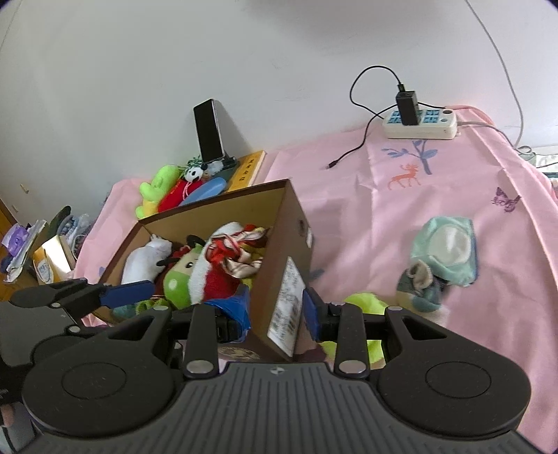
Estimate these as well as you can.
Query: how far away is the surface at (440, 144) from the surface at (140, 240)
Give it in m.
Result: 0.617 m
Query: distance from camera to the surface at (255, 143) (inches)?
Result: 27.3 in
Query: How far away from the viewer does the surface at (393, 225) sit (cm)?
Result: 34.0 cm
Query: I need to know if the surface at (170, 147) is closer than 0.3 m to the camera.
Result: no
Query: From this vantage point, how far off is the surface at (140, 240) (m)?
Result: 0.451 m
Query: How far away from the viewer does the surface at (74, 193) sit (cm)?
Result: 100.3 cm
